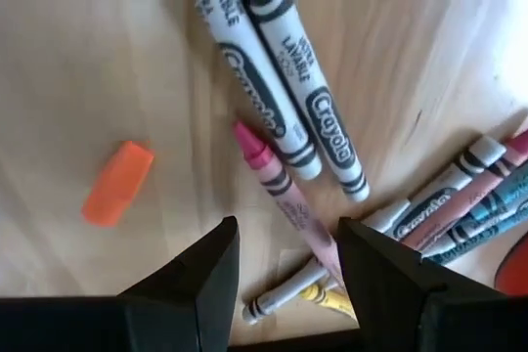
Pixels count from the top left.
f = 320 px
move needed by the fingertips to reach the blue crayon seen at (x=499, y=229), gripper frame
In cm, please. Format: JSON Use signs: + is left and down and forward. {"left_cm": -9.1, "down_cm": 1.3, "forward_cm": 2.3}
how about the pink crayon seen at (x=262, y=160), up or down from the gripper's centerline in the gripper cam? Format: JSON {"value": "up"}
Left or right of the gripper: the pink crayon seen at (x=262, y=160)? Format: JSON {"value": "left"}
